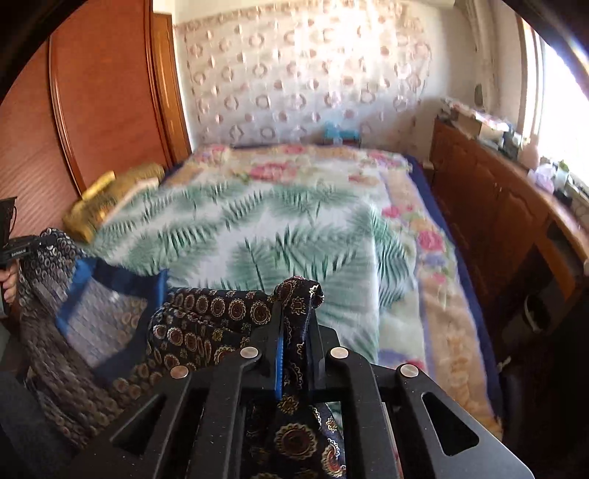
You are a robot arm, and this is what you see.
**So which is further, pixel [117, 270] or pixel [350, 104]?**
pixel [350, 104]

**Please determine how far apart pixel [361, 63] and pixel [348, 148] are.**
0.92 m

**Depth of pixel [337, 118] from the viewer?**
1.77 m

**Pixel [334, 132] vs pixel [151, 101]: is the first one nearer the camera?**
no

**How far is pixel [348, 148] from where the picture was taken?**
1.34 m

